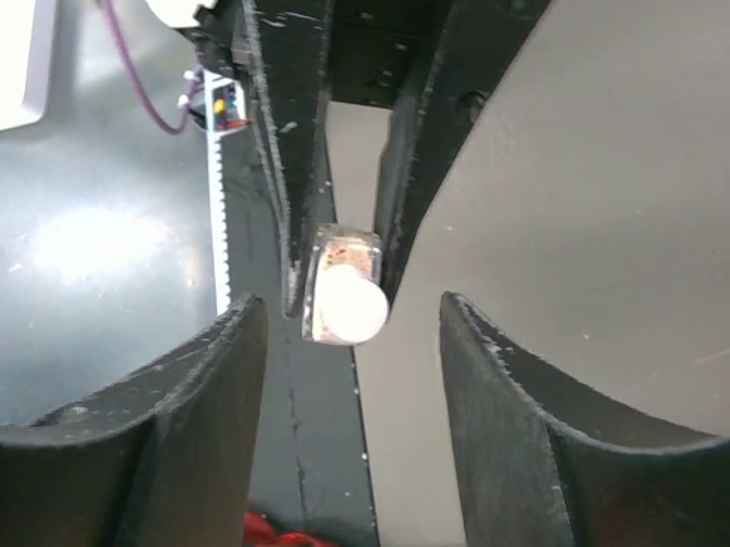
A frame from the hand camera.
Would you mind estimating how wide the white cap near (354, 303) is?
17mm.
How far does the white cap near (354, 303) lie from the point of view of this shot?
157mm.
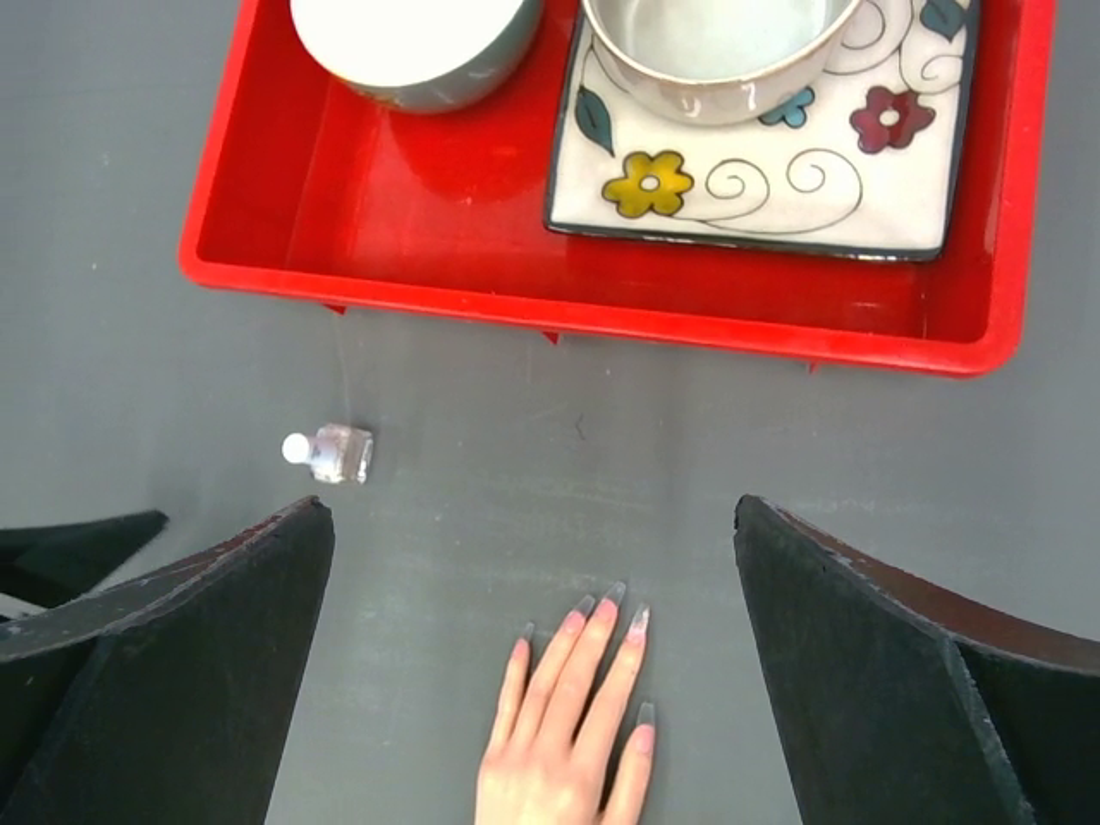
Would you mind estimating how wide the bottle is?
34mm.
How far does the patterned plate lie from the point of view of this shot?
355mm.
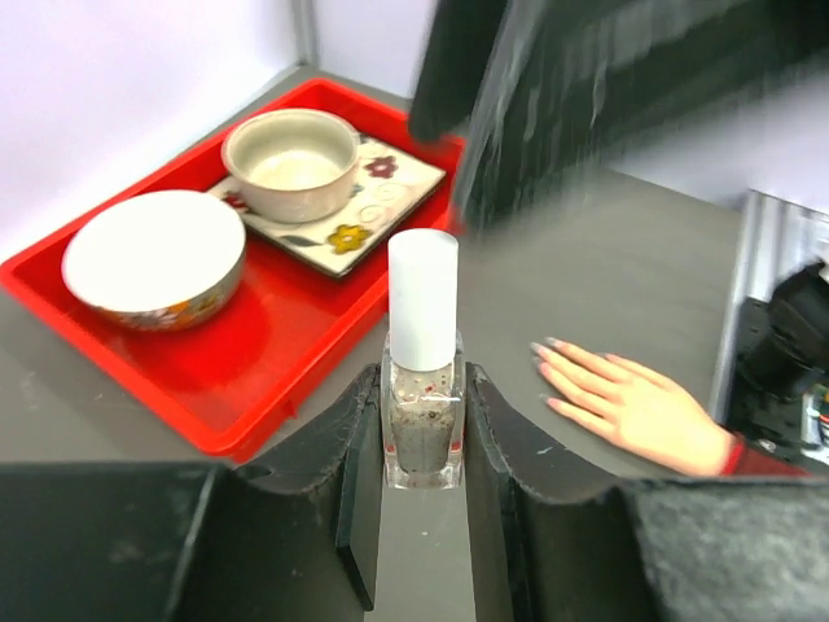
Would you mind estimating how wide the small bottle near (424, 366) is?
20mm.
How far does the small bottle near (424, 366) lie from the point of view of this shot?
119mm.
